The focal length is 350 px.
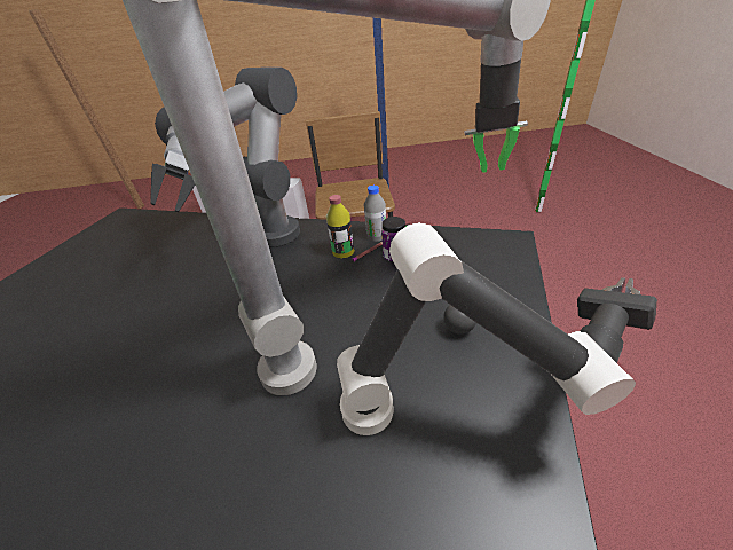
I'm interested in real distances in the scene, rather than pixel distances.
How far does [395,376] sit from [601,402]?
0.335 meters

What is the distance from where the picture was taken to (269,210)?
1002 millimetres

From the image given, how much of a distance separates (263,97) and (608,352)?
0.894 m

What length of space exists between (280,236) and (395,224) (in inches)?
14.27

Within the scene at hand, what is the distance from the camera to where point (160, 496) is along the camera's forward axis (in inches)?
20.76

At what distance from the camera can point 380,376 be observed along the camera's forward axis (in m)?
0.515

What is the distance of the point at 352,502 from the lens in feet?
1.638

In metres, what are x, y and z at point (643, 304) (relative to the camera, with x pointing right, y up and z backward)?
(0.388, -0.041, -0.486)

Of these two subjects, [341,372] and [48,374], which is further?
[48,374]

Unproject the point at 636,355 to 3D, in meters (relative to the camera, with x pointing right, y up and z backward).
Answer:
(1.210, -0.362, -1.553)

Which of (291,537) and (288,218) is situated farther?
(288,218)

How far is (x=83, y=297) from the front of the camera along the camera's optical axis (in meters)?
0.936

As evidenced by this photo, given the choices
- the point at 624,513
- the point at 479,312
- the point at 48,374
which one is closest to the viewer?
the point at 479,312

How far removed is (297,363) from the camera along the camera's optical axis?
2.119ft

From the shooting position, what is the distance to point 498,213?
2.612 metres

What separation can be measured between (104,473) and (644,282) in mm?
2392

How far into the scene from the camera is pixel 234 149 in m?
0.407
